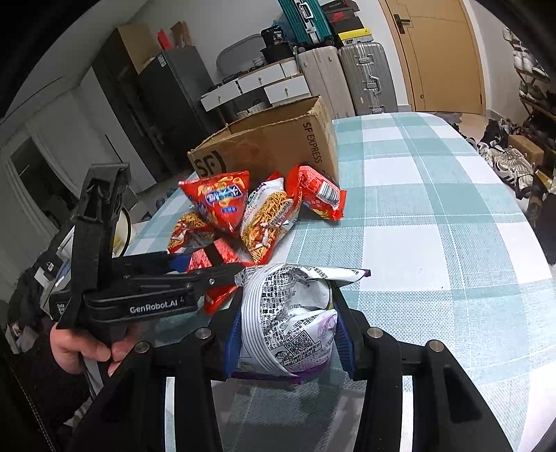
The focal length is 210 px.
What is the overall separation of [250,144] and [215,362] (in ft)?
0.875

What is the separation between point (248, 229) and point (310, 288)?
0.466 feet

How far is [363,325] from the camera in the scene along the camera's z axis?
83 millimetres

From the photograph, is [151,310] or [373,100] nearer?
[151,310]

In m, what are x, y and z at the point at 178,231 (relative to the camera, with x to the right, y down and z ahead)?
(-0.152, -0.013, 0.269)

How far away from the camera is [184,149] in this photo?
2.429 meters

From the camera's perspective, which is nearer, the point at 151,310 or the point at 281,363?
the point at 281,363

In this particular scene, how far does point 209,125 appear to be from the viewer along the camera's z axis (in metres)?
2.174

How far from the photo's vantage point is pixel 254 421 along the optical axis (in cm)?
11.9

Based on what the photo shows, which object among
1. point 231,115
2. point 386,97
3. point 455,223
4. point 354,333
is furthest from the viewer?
point 231,115

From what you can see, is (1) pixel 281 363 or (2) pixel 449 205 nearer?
(1) pixel 281 363

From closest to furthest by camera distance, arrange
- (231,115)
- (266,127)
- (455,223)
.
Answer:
1. (455,223)
2. (266,127)
3. (231,115)

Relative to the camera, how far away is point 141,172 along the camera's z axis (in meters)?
2.762

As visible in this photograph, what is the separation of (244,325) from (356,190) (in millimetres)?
241

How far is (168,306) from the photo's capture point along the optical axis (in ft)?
0.437

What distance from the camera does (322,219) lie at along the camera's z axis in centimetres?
25.7

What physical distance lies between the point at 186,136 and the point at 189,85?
67.2cm

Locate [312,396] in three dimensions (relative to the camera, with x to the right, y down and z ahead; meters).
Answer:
(0.018, 0.113, 0.124)

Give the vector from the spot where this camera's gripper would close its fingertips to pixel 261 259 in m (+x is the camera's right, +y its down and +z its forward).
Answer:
(-0.030, -0.017, 0.102)

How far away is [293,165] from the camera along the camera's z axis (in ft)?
0.905

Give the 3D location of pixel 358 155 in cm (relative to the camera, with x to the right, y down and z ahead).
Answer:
(12.6, -15.1, 34.3)

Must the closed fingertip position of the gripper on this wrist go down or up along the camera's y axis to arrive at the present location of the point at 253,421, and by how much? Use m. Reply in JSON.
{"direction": "down", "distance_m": 0.103}

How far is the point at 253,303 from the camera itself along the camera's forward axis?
9.8 cm

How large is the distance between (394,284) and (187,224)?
25.3cm

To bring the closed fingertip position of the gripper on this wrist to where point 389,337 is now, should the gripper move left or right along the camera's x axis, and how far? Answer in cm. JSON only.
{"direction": "right", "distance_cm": 3.9}

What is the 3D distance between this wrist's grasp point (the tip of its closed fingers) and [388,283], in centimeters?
9.5

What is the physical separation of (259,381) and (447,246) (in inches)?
8.29
